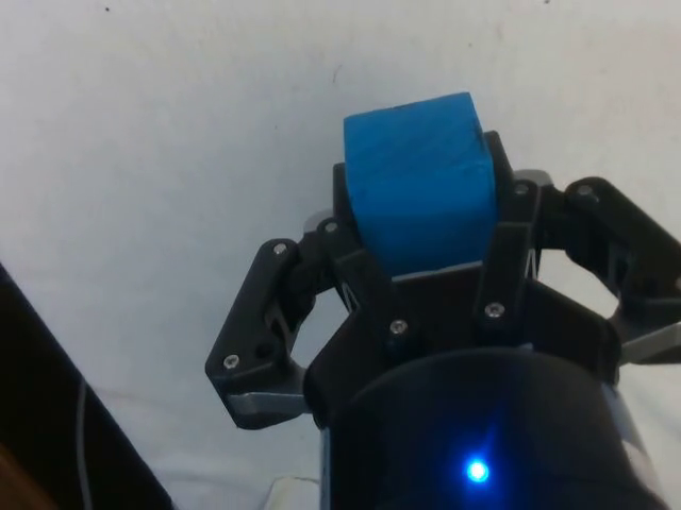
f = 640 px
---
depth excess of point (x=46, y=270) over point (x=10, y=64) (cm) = 11
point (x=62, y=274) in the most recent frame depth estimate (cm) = 53
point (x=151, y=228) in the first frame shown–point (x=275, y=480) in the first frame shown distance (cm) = 34
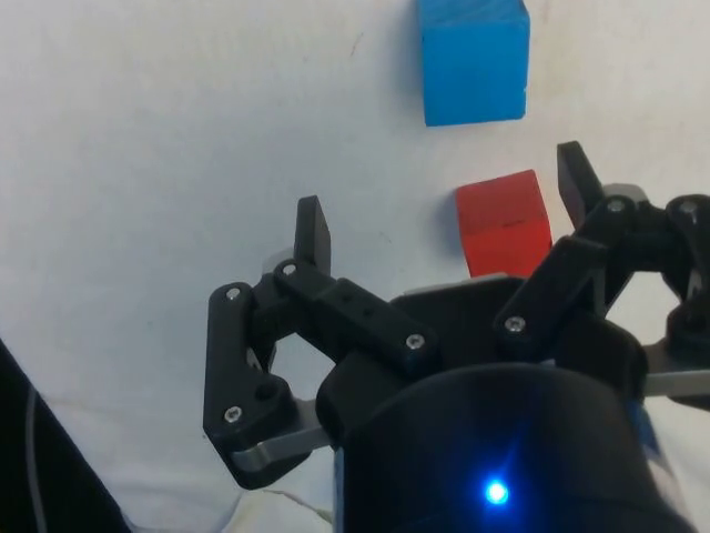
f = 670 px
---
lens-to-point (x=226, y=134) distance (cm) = 40
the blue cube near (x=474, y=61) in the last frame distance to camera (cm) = 31
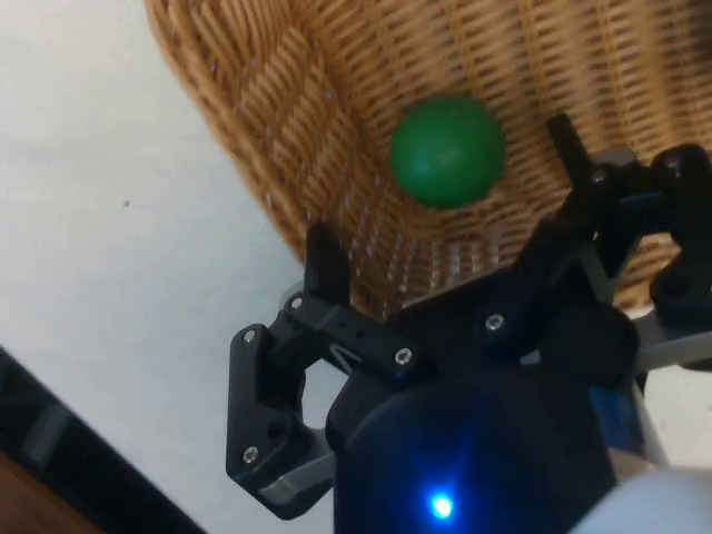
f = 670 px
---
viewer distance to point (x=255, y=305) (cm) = 40
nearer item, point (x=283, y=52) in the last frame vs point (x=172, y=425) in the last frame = point (x=283, y=52) in the last frame
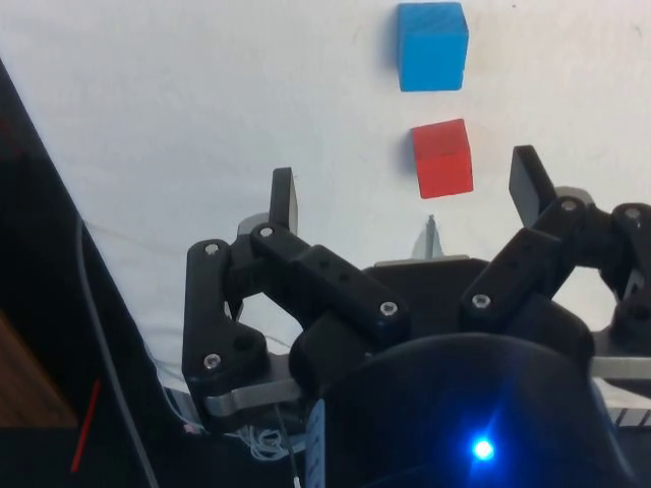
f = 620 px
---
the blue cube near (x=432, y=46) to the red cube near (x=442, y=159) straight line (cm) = 11
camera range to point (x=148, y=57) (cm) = 53
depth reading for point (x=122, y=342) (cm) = 106
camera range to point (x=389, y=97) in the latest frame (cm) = 56
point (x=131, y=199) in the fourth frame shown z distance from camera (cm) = 66
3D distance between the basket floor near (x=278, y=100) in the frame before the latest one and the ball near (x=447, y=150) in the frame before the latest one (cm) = 7
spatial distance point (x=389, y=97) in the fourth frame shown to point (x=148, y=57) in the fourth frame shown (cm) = 21
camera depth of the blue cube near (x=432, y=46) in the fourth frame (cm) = 47
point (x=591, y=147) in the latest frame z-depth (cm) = 60
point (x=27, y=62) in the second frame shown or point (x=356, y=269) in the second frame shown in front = point (x=27, y=62) in the second frame shown
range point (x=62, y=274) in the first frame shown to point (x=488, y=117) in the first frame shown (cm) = 36
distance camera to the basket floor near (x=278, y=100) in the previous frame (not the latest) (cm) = 25
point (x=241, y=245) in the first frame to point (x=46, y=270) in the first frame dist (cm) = 17
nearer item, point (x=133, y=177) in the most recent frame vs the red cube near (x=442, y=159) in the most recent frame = red cube near (x=442, y=159) in the most recent frame
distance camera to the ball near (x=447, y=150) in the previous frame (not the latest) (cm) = 25
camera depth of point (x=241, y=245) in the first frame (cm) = 49
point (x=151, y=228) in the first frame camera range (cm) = 49
